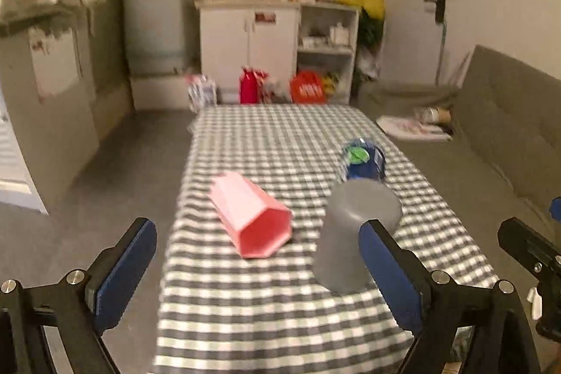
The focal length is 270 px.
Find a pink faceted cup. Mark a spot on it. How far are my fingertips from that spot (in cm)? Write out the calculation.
Where the fingertips would meet: at (256, 217), depth ~ 13.1 cm
Pink faceted cup: at (252, 220), depth ~ 24.7 cm
Ahead = object depth - fingertip depth = 24.7 - 13.1 = 11.6 cm
Right of the fingertips ~ -0.4 cm
Down from the fingertips ~ 3.4 cm
Total distance = sqrt(ahead**2 + right**2 + down**2) = sqrt(11.6**2 + (-0.4)**2 + 3.4**2) = 12.1 cm
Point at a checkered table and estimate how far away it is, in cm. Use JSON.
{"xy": [267, 320], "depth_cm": 21.0}
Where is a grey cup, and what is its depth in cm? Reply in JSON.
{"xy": [352, 231], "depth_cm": 19.6}
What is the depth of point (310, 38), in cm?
205.3
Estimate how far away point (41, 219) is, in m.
0.891
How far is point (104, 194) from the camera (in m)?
1.096
